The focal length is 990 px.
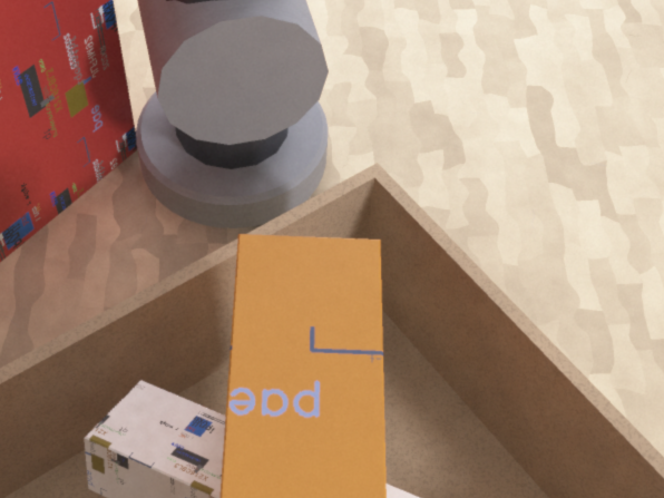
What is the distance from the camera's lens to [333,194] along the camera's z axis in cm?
58.8

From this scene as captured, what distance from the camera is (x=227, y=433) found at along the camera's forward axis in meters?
0.377

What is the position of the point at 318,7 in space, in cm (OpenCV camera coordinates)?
(-1.2, -20.9, 86.3)

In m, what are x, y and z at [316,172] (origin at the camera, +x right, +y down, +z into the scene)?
(-0.011, -0.056, 0.724)

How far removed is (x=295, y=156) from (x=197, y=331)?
0.582 ft

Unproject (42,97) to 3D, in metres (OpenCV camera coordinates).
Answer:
(-0.186, -0.097, 0.636)

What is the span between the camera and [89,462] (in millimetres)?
493

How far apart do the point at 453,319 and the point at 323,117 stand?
21.6cm

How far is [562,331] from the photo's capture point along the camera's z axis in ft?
2.235

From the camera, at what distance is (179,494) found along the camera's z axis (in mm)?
472

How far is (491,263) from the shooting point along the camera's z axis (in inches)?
28.03

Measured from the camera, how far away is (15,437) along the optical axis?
54.9 cm

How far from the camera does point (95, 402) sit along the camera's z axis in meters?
0.578

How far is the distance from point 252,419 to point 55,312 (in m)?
0.331

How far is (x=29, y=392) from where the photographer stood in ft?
1.729

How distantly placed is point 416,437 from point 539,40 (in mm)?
392
